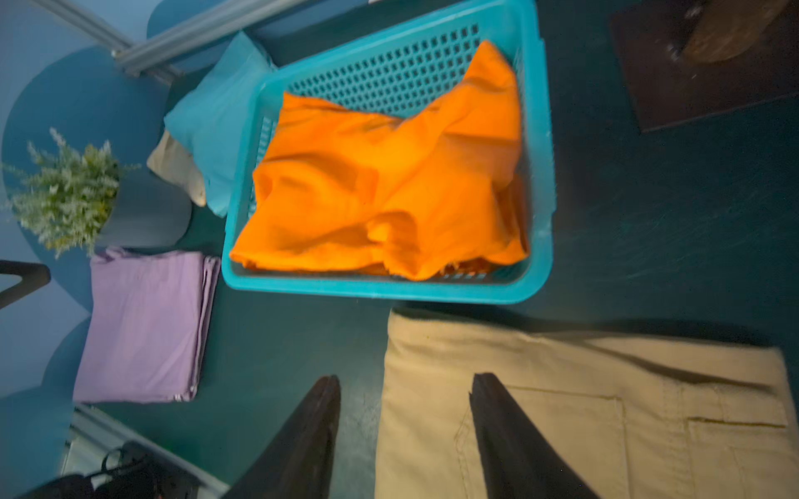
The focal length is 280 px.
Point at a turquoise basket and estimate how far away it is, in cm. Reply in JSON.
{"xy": [387, 73], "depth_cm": 33.6}
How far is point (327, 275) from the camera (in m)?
0.29
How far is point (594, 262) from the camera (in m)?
0.28
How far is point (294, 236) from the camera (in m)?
0.33
